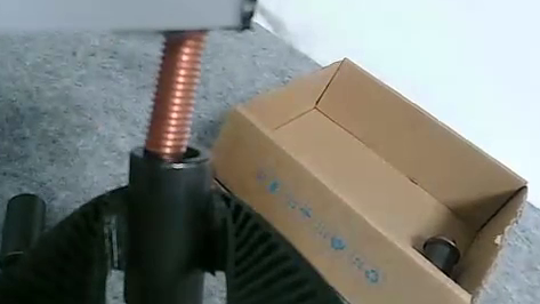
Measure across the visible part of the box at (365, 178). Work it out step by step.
Physical span ≈ 15.3 cm
Endpoints: (270, 92), (483, 284)
Span in pixels = √((483 − 270)² + (284 − 92)²) = 287 px
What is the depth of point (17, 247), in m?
0.221
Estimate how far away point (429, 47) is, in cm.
43.3
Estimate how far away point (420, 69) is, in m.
0.442
